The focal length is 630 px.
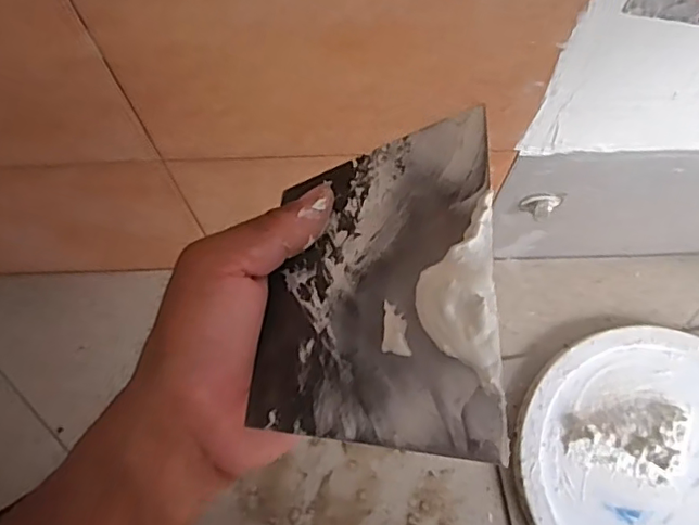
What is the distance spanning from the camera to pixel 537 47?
1.294 feet

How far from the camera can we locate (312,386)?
0.228 metres

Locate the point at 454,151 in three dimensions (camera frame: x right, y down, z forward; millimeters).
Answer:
(43, -46, 258)

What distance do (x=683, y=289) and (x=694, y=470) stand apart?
0.216 m

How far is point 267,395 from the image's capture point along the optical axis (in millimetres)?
236

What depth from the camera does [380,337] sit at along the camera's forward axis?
0.225m

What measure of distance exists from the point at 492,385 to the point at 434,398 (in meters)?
0.020

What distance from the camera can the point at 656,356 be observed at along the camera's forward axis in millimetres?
715

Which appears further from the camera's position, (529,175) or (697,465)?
(697,465)

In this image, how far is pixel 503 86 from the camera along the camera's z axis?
1.409 ft

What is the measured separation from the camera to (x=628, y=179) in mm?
581

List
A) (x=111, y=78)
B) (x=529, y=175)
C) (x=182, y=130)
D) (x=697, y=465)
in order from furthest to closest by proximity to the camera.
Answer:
(x=697, y=465) → (x=529, y=175) → (x=182, y=130) → (x=111, y=78)

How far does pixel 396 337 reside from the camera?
22.1cm

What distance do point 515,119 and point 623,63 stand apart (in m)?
0.084

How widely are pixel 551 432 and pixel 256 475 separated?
0.329 meters

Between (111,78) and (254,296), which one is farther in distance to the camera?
(111,78)

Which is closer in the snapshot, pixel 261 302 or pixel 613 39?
pixel 261 302

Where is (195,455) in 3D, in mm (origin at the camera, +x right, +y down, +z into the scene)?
(-58, 73, 236)

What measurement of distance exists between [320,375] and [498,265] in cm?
57.7

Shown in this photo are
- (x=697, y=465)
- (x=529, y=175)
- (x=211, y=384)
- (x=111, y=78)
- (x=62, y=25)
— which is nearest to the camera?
(x=211, y=384)

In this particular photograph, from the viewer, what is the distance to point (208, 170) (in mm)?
546

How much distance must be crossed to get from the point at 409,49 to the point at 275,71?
8.7 centimetres

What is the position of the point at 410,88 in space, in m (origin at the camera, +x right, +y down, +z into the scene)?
(0.042, -0.119, 0.429)
